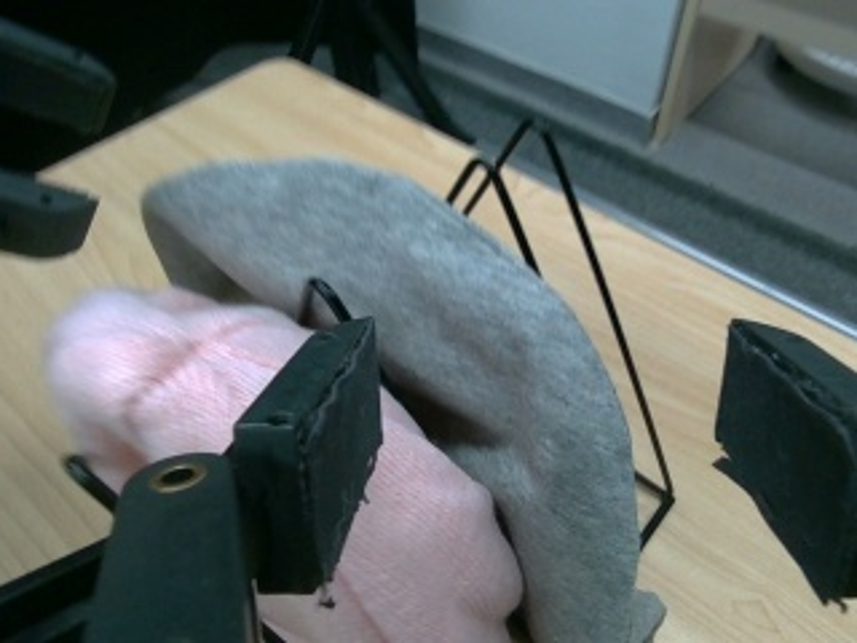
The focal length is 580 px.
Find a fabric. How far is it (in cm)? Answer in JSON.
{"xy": [258, 226], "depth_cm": 16.5}
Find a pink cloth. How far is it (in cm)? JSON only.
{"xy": [164, 357], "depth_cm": 10.9}
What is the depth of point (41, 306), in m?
0.367
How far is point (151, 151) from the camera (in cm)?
46.5
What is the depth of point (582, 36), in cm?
136.9
